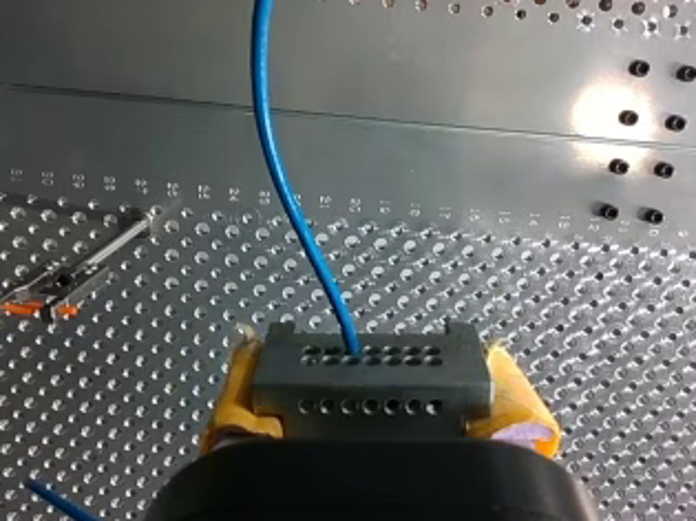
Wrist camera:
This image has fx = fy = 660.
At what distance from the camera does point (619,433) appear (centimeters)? Roughly 48.7 centimeters.
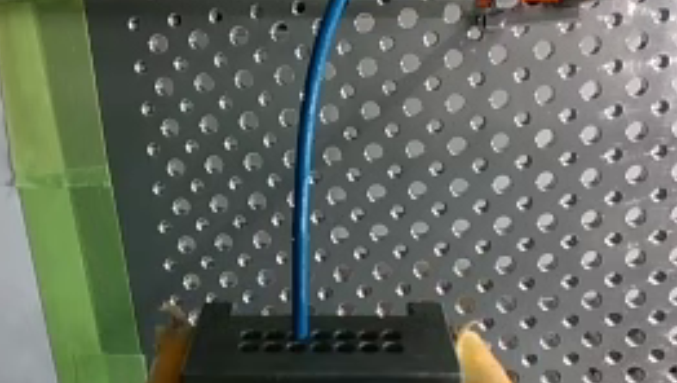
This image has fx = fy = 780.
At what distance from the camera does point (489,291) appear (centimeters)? Roughly 38.7 centimeters.
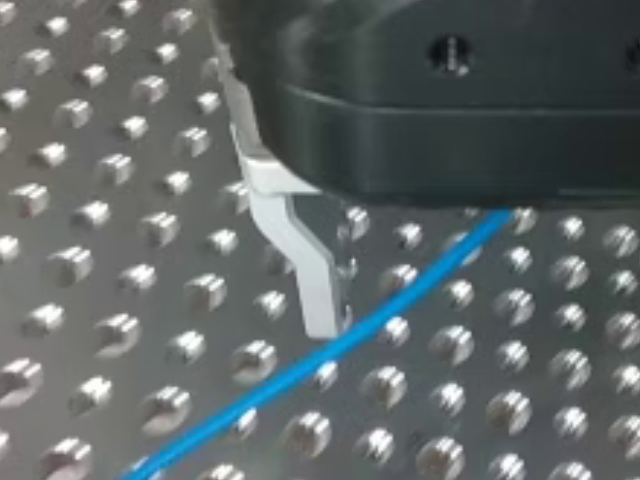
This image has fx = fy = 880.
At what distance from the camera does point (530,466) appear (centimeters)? Roughly 18.1 centimeters.
